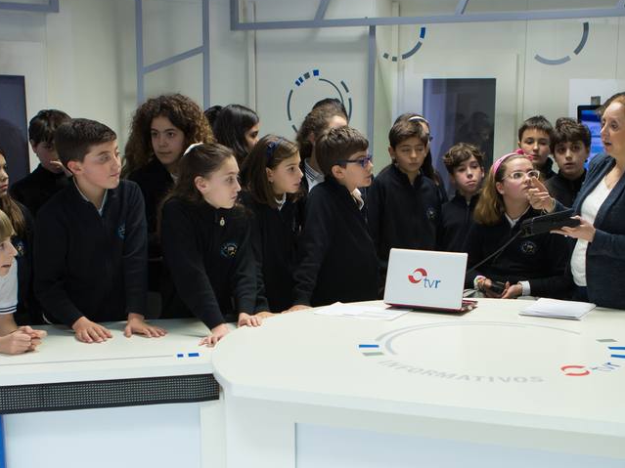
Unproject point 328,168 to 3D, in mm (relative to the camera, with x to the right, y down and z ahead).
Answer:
(67, -256, 3216)

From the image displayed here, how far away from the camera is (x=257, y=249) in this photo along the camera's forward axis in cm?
318

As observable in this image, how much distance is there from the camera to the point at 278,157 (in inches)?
123

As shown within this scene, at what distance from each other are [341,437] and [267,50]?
4627mm

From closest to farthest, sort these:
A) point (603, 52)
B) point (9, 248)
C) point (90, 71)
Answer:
point (9, 248)
point (603, 52)
point (90, 71)

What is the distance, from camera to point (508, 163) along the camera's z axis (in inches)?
130

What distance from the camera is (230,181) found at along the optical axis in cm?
288

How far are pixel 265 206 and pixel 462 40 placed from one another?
9.55ft

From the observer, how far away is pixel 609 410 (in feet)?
5.58

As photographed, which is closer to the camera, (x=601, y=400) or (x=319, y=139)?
(x=601, y=400)

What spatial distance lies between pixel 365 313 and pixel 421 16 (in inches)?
138

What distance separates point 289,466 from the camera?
7.04ft

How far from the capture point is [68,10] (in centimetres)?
594

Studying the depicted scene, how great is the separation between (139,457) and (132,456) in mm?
20

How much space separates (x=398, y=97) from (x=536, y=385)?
4.19 meters

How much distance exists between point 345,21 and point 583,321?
3.78 metres

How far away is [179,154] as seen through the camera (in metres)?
3.53

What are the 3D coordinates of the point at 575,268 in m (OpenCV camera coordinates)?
(1.00, 0.13, 2.97)

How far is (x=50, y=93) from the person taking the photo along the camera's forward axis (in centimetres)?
585

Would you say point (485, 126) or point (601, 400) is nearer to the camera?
point (601, 400)

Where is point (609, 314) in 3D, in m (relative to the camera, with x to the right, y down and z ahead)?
(1.06, 0.28, 2.76)

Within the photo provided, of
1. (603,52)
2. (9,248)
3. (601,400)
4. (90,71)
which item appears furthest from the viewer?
(90,71)

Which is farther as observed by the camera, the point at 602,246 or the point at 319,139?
the point at 319,139
